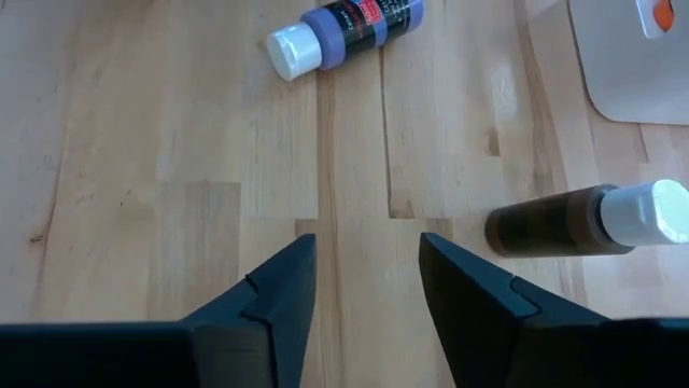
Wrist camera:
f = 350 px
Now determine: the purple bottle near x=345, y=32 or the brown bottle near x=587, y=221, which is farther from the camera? Looks like the purple bottle.
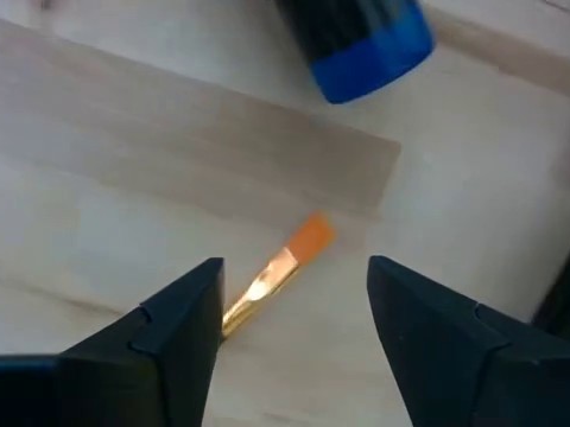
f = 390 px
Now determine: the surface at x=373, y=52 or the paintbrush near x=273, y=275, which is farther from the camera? Looks like the paintbrush near x=273, y=275.
